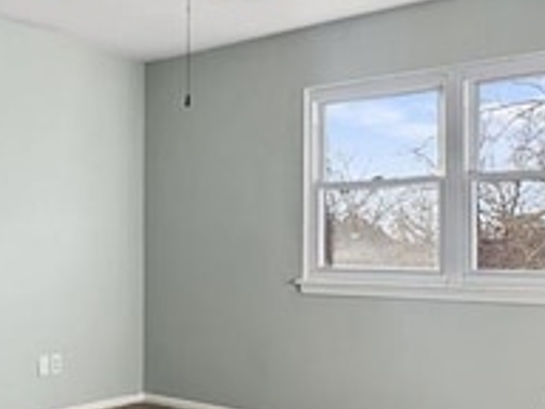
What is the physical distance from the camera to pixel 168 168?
5.57 meters

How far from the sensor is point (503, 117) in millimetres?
4432

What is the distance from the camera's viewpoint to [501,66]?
4.40 m

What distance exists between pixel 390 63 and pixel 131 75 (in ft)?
6.12

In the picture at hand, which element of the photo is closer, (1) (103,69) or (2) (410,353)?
(2) (410,353)

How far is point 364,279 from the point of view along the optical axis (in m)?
4.77

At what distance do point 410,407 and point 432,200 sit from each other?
1127 millimetres

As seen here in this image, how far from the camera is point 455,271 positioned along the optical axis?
446cm

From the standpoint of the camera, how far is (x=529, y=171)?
4.31m

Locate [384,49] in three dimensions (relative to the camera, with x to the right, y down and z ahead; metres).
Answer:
(0.59, -0.84, 4.74)

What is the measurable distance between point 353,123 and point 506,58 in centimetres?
96

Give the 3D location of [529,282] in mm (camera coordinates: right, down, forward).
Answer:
(1230, 397, 4245)

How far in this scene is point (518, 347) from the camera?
4201 millimetres

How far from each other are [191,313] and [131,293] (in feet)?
1.56

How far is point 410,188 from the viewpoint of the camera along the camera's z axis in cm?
473

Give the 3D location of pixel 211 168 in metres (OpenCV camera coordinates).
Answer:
(-0.42, -0.23, 5.38)

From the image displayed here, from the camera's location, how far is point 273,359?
5.02 metres

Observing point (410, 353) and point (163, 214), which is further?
point (163, 214)

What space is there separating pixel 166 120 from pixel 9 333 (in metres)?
1.84

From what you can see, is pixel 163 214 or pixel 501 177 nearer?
pixel 501 177

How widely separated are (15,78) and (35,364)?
68.9 inches
